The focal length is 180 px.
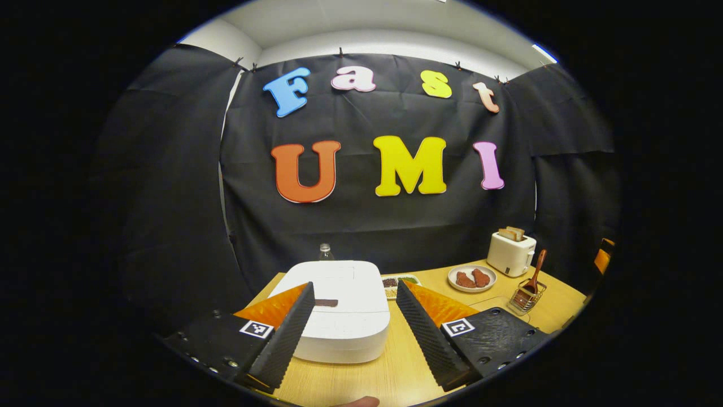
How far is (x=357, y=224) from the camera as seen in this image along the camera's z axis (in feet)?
2.476

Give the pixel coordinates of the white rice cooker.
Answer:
(338, 317)

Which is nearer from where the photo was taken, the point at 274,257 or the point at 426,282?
the point at 426,282

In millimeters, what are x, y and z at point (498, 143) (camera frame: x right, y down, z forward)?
(732, -381, 694)

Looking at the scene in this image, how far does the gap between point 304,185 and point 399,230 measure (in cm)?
45.9

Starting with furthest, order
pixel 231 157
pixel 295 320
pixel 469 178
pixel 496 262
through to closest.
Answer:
pixel 469 178 > pixel 231 157 > pixel 496 262 > pixel 295 320

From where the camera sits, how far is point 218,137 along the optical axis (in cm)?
57.3

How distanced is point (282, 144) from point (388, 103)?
0.520 meters

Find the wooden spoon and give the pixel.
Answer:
(534, 274)

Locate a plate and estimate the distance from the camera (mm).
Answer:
[472,278], 519 mm

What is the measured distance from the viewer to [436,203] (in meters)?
0.754

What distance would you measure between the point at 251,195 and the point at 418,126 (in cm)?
81.4

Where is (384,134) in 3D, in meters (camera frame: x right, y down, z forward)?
(0.100, -0.347, 0.704)

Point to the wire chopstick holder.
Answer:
(526,297)

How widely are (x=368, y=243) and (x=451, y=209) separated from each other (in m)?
0.417

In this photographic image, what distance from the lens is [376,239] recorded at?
765 millimetres

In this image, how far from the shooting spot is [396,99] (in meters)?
0.677

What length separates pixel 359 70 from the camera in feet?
2.121

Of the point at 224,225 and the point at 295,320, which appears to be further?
the point at 224,225

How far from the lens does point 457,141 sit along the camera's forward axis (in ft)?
2.301

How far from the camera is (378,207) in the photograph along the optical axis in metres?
0.749
